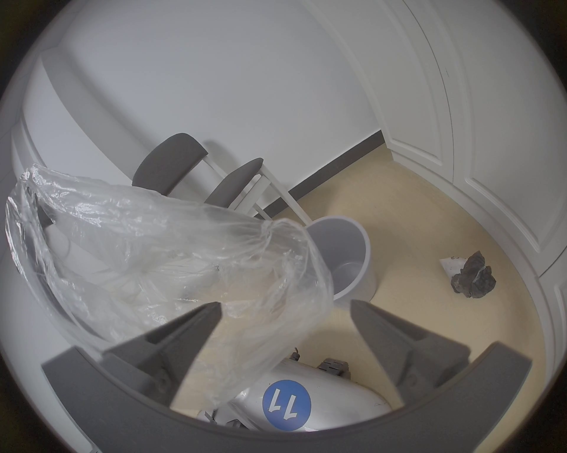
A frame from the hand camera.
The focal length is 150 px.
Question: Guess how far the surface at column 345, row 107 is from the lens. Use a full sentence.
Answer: Measured from the camera, the surface at column 345, row 107 is 66.4 cm away.

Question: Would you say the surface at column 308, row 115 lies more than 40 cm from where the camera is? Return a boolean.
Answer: True

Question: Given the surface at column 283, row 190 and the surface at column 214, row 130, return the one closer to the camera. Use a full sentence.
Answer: Comparing the surface at column 283, row 190 and the surface at column 214, row 130, the smaller distance from the camera belongs to the surface at column 283, row 190.

